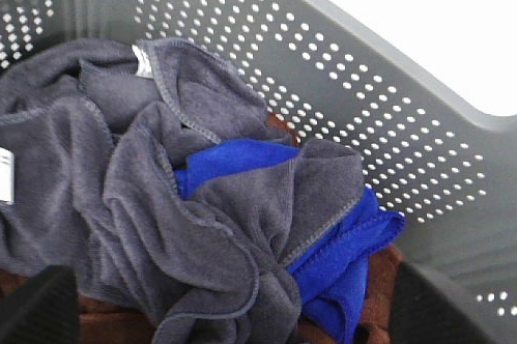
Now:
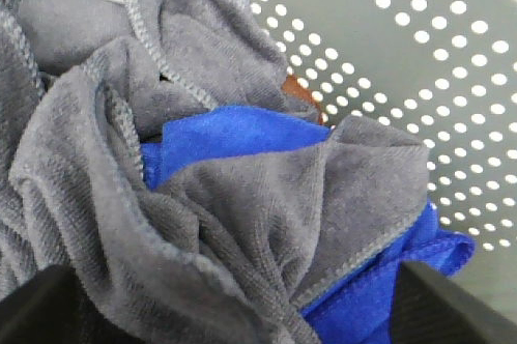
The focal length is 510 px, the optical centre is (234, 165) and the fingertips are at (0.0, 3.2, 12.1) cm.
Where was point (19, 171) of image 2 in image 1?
[108, 194]
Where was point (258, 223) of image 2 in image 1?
[252, 214]
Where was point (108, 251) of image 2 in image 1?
[164, 235]
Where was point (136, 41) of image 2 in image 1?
[164, 104]
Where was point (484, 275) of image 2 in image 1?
[423, 240]
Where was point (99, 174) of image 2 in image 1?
[157, 191]
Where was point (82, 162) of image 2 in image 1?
[142, 185]
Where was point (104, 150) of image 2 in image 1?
[159, 177]
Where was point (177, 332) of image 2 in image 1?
[208, 275]
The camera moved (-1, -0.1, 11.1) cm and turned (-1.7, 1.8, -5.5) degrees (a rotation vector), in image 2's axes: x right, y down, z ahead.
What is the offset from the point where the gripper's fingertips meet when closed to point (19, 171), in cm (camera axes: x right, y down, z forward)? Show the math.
Same point in image 1: (108, 194)
Lens distortion: small
Without the rotation = (108, 194) rotated by (1.7, -1.8, 5.5) degrees = (90, 166)
Parallax in x = 90 - 19 = 71 px
Pixels from centre = 90 - 234 = -144 px
Depth = (focal length * move right - pixels from centre * move ahead) / parallax = (510 * (-1) - (-144) * 11.1) / 71 = (-510 - (-1598.4)) / 71 = 1088.4 / 71 = 15.3 cm
Right of the camera = (x - centre x) * depth / focal length = (19 - 234) * 15.3 / 510 = -6.5 cm
Down from the camera = (y - centre y) * depth / focal length = (171 - 165) * 15.3 / 510 = 0.2 cm
From the fingertips = (right, down, depth) - fingertips = (-6.5, 0.2, 15.3) - (0.0, 3.2, 12.1) = (-6.5, -3.0, 3.2) cm
If I closed now, would that point be between the fingertips? no
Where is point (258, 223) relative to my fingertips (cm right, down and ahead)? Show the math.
Same point in image 1: (252, 214)
Lens distortion: small
Without the rotation = (252, 214) rotated by (1.7, -1.8, 5.5) degrees = (232, 199)
Parallax in x = 232 - 258 = -26 px
Pixels from centre = 232 - 234 = -2 px
Depth = (focal length * move right - pixels from centre * move ahead) / parallax = (510 * (-1) - (-2) * 11.1) / (-26) = (-510 - (-22.2)) / (-26) = -487.8 / (-26) = 18.8 cm
Right of the camera = (x - centre x) * depth / focal length = (258 - 234) * 18.8 / 510 = 0.9 cm
Down from the camera = (y - centre y) * depth / focal length = (223 - 165) * 18.8 / 510 = 2.1 cm
From the fingertips = (right, down, depth) - fingertips = (0.9, 2.1, 18.8) - (0.0, 3.2, 12.1) = (0.9, -1.1, 6.7) cm
If I closed now, would that point be between the fingertips? no
